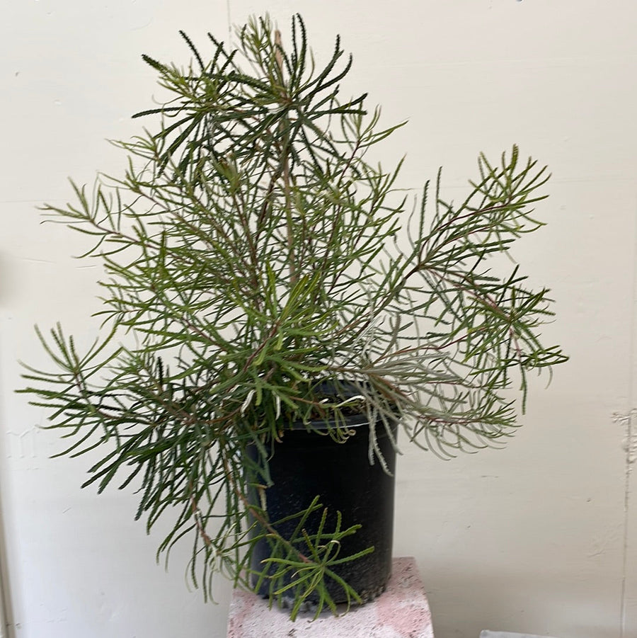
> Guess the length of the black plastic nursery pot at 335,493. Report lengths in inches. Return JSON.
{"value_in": 7.5}
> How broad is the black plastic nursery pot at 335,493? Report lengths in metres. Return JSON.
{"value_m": 0.132}
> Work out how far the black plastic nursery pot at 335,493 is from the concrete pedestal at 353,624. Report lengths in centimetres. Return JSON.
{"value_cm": 14.4}
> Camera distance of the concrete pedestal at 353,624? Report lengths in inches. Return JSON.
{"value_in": 42.7}
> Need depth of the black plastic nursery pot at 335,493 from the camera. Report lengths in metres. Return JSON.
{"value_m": 1.060}
